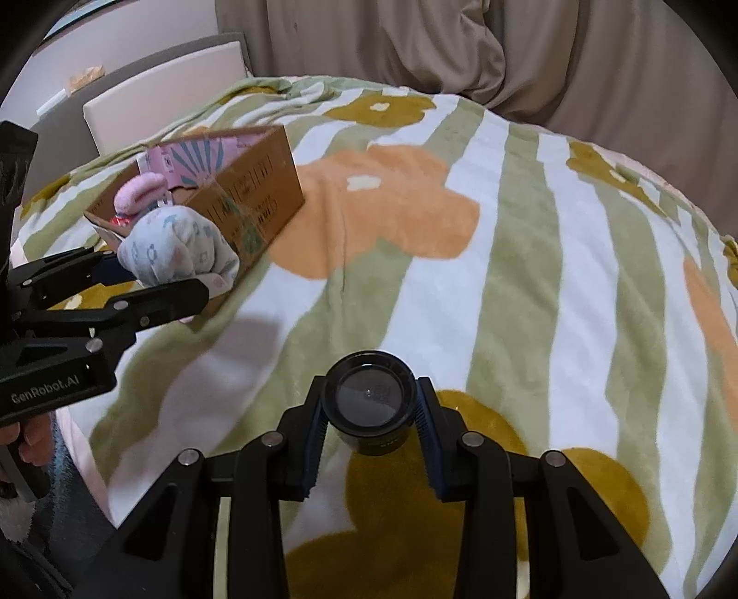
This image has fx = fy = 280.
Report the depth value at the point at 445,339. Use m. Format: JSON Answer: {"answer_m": 0.205}
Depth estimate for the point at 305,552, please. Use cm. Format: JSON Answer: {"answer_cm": 10.3}
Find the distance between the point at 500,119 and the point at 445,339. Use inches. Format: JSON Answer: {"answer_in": 25.1}
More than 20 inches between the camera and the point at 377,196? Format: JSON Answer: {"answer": false}
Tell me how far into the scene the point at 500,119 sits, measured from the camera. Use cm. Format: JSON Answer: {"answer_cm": 51.4}
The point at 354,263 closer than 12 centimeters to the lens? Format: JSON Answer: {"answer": false}
